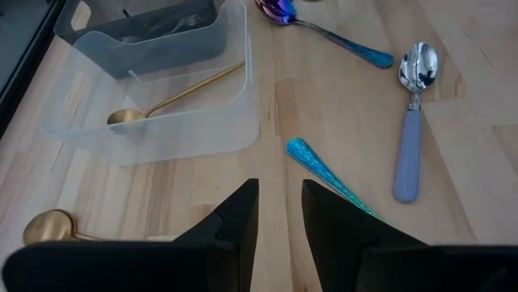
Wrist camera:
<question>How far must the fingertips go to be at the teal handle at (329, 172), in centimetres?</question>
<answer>~13.9 cm</answer>
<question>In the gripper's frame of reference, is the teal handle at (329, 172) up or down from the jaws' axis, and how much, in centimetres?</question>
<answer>down by 4.7 cm</answer>
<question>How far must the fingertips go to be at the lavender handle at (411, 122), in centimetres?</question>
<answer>~18.9 cm</answer>
